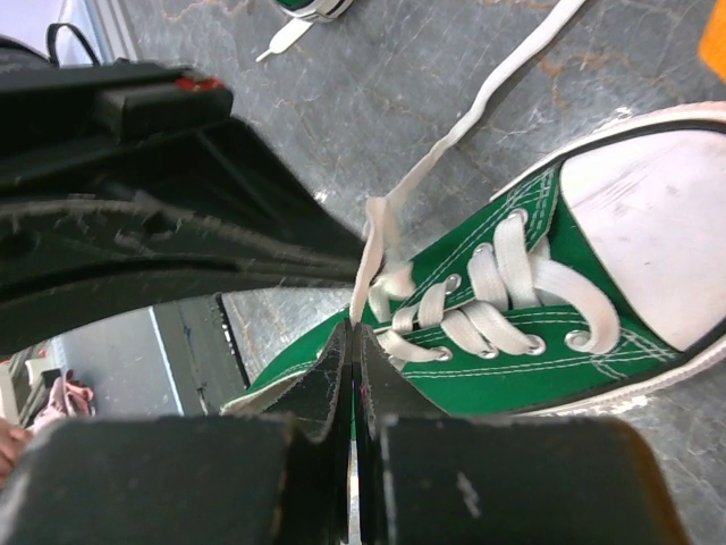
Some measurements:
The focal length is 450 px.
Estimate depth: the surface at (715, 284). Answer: 5.0 inches
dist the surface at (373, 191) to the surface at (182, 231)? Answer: 5.8 inches
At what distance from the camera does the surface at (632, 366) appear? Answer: 5.8 inches
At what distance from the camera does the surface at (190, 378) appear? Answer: 16.6 inches
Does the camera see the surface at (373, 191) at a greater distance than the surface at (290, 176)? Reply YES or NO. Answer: YES
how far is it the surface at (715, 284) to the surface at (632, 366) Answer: 1.4 inches
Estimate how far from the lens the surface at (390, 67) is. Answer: 9.6 inches
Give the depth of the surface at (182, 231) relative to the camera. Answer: 5.0 inches
